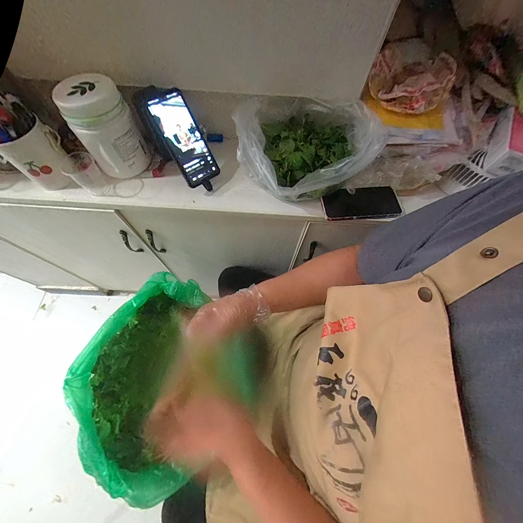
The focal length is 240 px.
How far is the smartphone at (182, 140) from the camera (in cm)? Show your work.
Opposite edges: (158, 93), (210, 191)
Actual size across the line of sight ≈ 21.6 cm
Apparent size = sqrt((210 - 158)^2 + (191 - 93)^2) = 111 px
Depth = focal length * actual size / apparent size = 240 * 21.6 / 111 = 46.7 cm
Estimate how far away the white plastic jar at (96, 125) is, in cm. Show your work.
Opposite edges: (73, 75), (136, 176)
Actual size across the line of sight ≈ 23.4 cm
Apparent size = sqrt((136 - 73)^2 + (176 - 75)^2) = 119 px
Depth = focal length * actual size / apparent size = 240 * 23.4 / 119 = 47.2 cm
